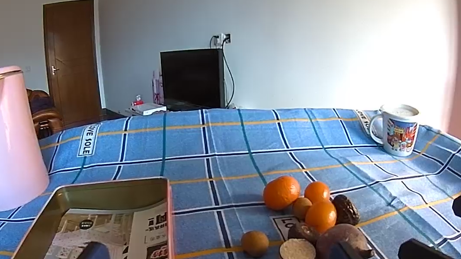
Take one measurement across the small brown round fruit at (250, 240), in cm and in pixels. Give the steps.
True size ≈ 2.8 cm
Edges: (241, 236), (267, 249)
Size in pixels = √((267 − 241)² + (249 − 236)²) = 29 px
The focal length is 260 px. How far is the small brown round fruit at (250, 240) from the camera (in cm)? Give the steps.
Depth = focal length × true size ÷ size in pixels = 260 × 2.8 ÷ 29 = 25.1 cm
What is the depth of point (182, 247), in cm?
26.8
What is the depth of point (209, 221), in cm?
30.7
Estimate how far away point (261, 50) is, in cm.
155.3
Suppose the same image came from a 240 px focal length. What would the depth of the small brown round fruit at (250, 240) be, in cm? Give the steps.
Depth = focal length × true size ÷ size in pixels = 240 × 2.8 ÷ 29 = 23.2 cm
